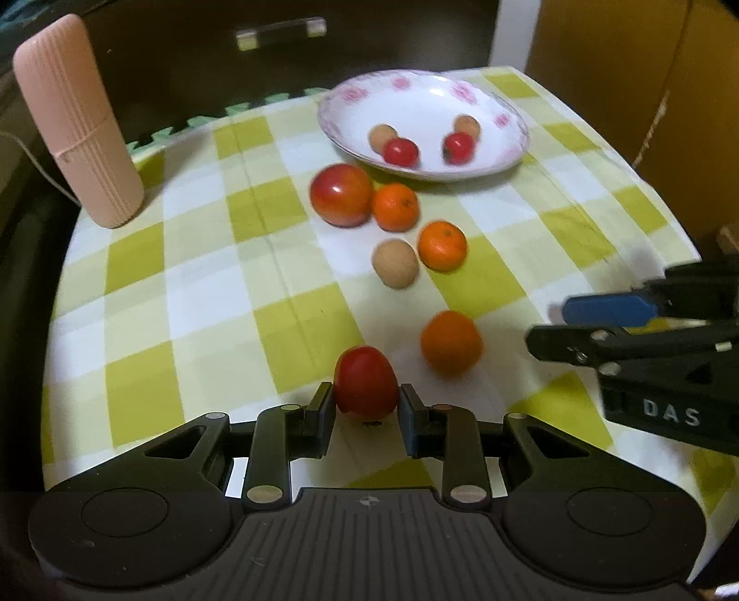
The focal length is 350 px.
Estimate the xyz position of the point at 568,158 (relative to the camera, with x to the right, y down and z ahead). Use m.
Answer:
(0.206, -0.159, 0.287)

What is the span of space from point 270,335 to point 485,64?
449 millimetres

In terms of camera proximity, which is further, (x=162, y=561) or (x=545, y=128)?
(x=545, y=128)

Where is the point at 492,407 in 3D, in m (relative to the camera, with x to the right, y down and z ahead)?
(0.068, 0.053, 0.179)

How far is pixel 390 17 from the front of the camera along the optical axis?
11.22 inches

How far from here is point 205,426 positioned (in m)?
0.087

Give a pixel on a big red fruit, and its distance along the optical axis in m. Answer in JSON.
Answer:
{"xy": [341, 194], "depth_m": 0.211}

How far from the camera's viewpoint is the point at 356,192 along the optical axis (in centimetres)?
21.4

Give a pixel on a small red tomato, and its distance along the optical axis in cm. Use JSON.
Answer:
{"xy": [366, 382], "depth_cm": 14.1}

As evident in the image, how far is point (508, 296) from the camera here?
0.214 metres

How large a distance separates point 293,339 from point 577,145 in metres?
0.356

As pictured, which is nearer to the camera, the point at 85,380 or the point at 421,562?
the point at 421,562

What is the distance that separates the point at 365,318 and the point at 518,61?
3.327 feet

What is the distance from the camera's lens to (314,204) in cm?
21.9

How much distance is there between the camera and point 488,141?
27.7cm

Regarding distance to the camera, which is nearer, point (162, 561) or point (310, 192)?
point (162, 561)

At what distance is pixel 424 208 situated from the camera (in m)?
0.248

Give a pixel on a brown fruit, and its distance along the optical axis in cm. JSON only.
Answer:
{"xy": [395, 264], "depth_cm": 20.0}

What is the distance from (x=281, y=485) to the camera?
0.064 meters

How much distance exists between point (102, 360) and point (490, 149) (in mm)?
350
